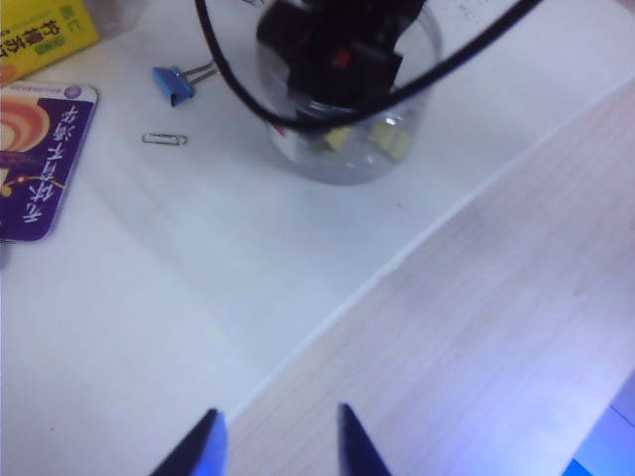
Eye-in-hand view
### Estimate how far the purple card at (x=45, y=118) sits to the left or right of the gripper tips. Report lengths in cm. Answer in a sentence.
I'd say 16.8cm to the left.

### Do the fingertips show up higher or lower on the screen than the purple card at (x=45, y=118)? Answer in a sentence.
In the camera image, the fingertips appear lower than the purple card at (x=45, y=118).

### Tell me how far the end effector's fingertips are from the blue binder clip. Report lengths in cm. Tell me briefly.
25.7cm, roughly.

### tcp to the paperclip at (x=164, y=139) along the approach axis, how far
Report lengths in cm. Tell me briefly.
Looks like 21.4cm.

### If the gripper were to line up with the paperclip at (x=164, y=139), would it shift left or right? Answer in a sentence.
For the paperclip at (x=164, y=139), it's left.

